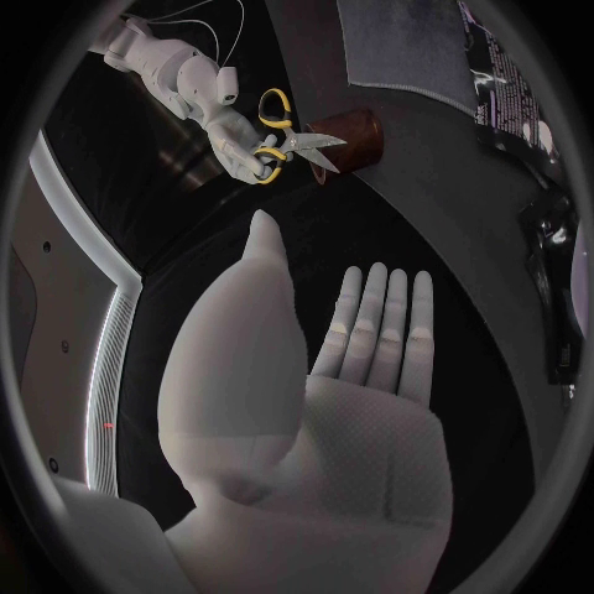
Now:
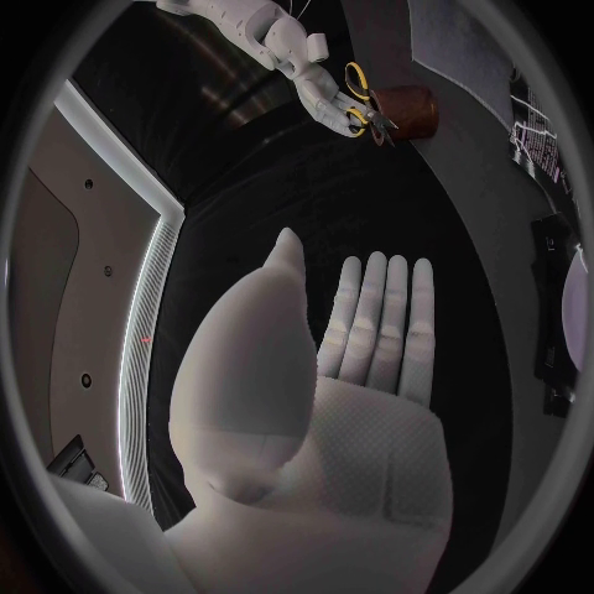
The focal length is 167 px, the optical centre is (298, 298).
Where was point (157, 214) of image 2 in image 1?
[114, 285]
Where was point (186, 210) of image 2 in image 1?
[143, 280]
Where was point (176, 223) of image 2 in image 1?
[133, 294]
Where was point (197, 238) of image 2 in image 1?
[154, 309]
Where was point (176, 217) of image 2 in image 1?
[133, 287]
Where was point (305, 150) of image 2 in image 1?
[256, 208]
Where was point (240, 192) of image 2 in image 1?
[195, 258]
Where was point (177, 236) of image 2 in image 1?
[135, 308]
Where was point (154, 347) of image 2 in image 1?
[117, 434]
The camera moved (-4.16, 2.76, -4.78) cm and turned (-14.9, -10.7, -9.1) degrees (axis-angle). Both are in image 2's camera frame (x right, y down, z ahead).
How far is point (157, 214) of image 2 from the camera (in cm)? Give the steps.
In image 1: (114, 285)
Lens distortion: too large to triangulate
Depth ~ 112.4 cm
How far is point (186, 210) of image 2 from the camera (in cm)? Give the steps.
In image 1: (143, 280)
Lens distortion: too large to triangulate
Depth ~ 142.0 cm
